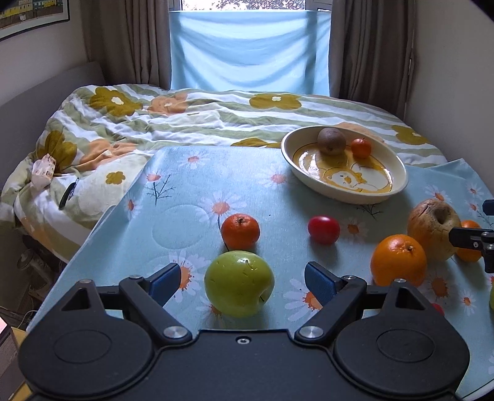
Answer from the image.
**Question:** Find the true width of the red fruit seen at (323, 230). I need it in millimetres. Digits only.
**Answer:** 34

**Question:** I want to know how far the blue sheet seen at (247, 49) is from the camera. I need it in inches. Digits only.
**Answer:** 49.8

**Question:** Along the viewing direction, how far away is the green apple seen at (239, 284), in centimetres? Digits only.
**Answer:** 14.8

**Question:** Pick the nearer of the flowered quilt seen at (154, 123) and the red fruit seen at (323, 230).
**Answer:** red fruit

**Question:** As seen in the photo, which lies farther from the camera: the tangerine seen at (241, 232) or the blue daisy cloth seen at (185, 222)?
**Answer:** blue daisy cloth

